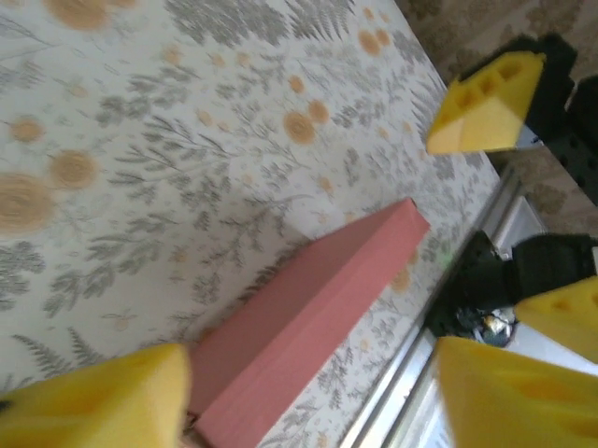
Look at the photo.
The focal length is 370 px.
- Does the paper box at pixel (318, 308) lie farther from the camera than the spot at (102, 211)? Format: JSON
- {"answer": false}
